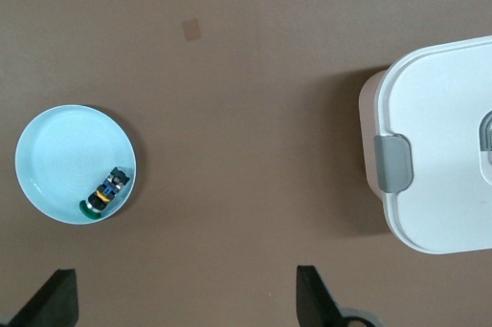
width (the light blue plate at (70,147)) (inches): 7.3
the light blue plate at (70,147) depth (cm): 57.1
